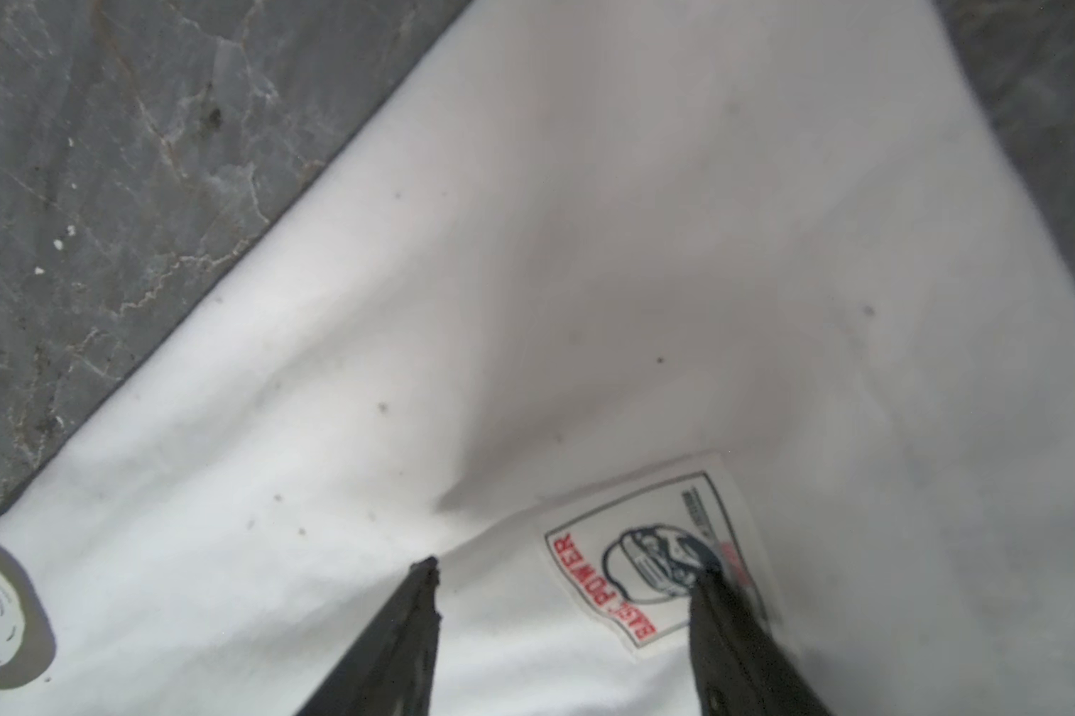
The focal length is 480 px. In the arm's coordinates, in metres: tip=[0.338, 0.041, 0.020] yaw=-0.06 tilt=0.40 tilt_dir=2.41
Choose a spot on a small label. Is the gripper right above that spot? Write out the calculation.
Small label: pixel (635, 540)
Going straight down, the gripper lands at: (578, 551)
Gap right in the image: about 0.013 m
Gap up in the image: about 0.005 m
Image right, in the arm's axes = (cos(yaw), sin(yaw)) = (cos(-0.06), sin(-0.06)) = (0.998, -0.060)
Image up, in the arm's axes = (-sin(yaw), cos(yaw)) = (0.060, 0.998)
Move = gap right * image right + gap up * image up = 0.013 * (0.998, -0.060) + 0.005 * (0.060, 0.998) = (0.013, 0.004) m
Goal = tip + move = (0.338, 0.041) + (0.013, 0.004) = (0.351, 0.045) m
Distance to move = sqrt(0.013^2 + 0.004^2) = 0.014 m
Lined up (within 0.02 m)? 0.014 < 0.02, so yes
